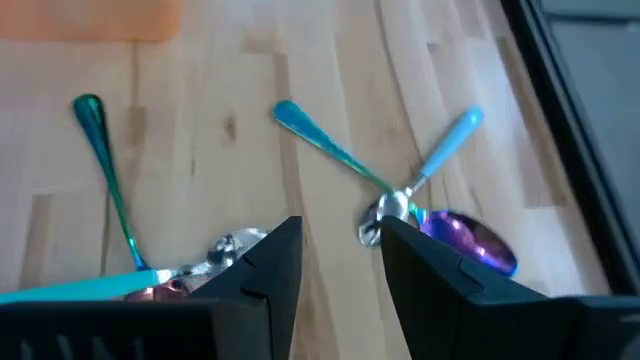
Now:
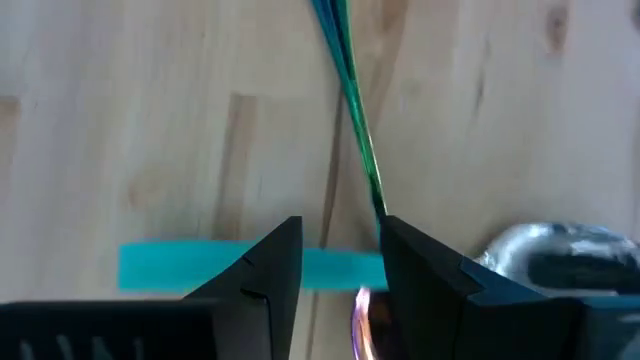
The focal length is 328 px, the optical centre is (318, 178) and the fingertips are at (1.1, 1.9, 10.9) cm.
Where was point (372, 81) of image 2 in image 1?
[129, 173]
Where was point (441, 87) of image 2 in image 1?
[170, 170]
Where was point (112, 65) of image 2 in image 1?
out of view
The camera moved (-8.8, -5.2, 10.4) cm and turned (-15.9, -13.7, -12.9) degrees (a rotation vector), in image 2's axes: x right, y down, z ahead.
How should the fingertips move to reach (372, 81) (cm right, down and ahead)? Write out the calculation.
In image 1: (129, 173)
Lens distortion: small
Corrected for the turn = (129, 173) rotated by (15.9, 13.7, 12.9) degrees = (230, 52)
Shift in x = 230 - 372 = -142 px
Pixels from centre = 230 - 318 = -88 px
Depth = (focal length * move right - pixels from centre * move ahead) / shift = (328 * (-8.8) - (-88) * 10.4) / (-142) = (-2886.4 - (-915.2)) / (-142) = -1971.2 / (-142) = 13.9 cm
Right of the camera = (x - centre x) * depth / focal length = (372 - 318) * 13.9 / 328 = 2.3 cm
Down from the camera = (y - centre y) * depth / focal length = (81 - 178) * 13.9 / 328 = -4.1 cm
Offset = (right, down, depth) - fingertips = (2.3, -4.1, 13.9) - (1.1, 1.9, 10.9) = (1.2, -6.0, 3.0) cm
Would the fingertips close on that exact spot? no
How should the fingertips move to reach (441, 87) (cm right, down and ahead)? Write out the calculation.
In image 1: (170, 170)
Lens distortion: small
Corrected for the turn = (170, 170) rotated by (15.9, 13.7, 12.9) degrees = (266, 56)
Shift in x = 266 - 441 = -175 px
Pixels from centre = 266 - 318 = -52 px
Depth = (focal length * move right - pixels from centre * move ahead) / shift = (328 * (-8.8) - (-52) * 10.4) / (-175) = (-2886.4 - (-540.8)) / (-175) = -2345.6 / (-175) = 13.4 cm
Right of the camera = (x - centre x) * depth / focal length = (441 - 318) * 13.4 / 328 = 5.0 cm
Down from the camera = (y - centre y) * depth / focal length = (87 - 178) * 13.4 / 328 = -3.7 cm
Offset = (right, down, depth) - fingertips = (5.0, -3.7, 13.4) - (1.1, 1.9, 10.9) = (3.9, -5.6, 2.5) cm
Would the fingertips close on that exact spot? no
